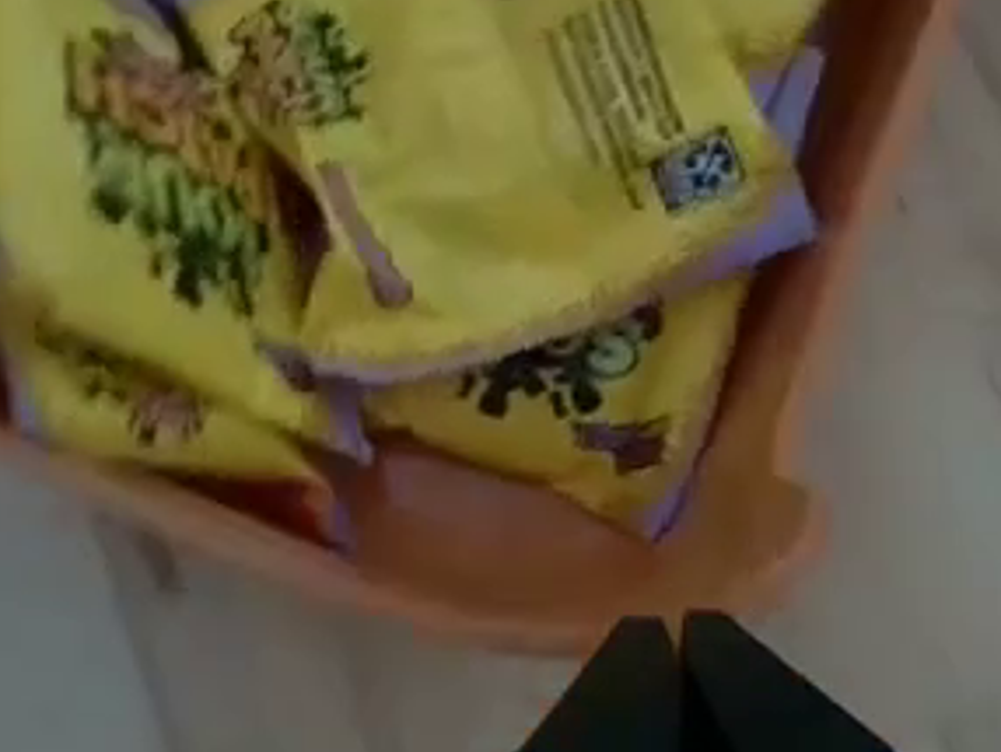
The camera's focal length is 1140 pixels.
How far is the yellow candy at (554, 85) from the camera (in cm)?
16.4
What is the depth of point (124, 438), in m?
0.147
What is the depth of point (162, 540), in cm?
19.5
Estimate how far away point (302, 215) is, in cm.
17.0
